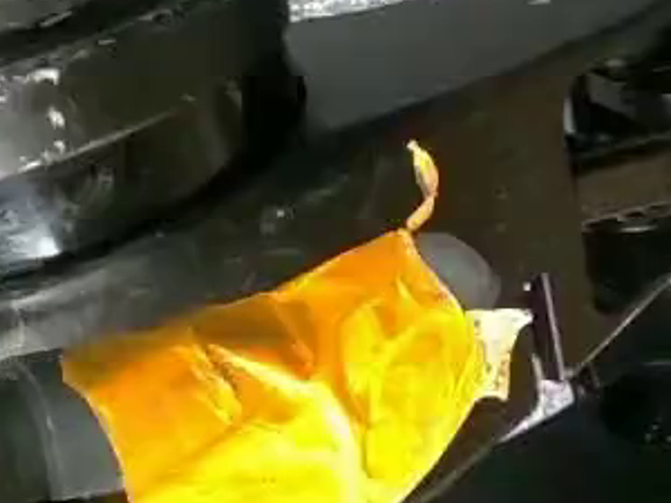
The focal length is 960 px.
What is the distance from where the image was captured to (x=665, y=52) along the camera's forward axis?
234mm

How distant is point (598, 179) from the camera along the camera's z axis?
0.219 meters

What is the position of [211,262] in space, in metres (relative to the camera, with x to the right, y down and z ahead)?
(-0.020, 0.001, 0.165)

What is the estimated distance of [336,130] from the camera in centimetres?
18.0

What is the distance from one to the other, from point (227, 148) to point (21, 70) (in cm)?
3.9

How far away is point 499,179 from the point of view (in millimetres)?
198

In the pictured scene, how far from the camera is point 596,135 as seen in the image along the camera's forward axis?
23.8cm

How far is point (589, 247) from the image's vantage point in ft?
0.782

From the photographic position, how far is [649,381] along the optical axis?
34.2cm

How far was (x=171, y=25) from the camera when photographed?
15.4cm

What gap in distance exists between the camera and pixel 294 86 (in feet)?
0.625

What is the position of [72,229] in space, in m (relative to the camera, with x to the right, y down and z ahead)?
(-0.040, -0.004, 0.158)

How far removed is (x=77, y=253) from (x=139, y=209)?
12 millimetres

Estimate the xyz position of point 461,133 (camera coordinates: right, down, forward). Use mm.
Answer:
(25, -24, 189)
